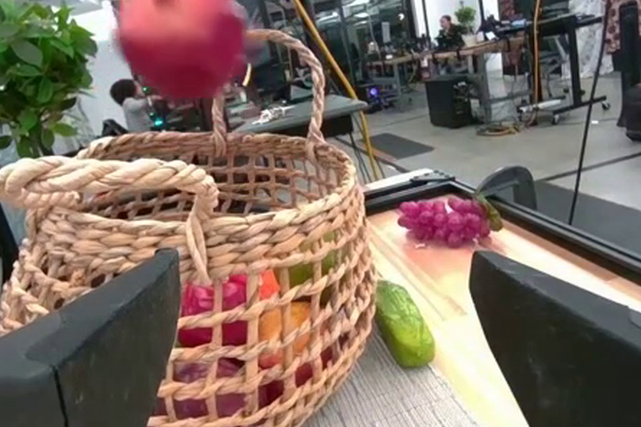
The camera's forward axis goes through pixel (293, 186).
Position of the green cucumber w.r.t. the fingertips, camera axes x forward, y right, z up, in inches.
11.6, 3.5, -3.9
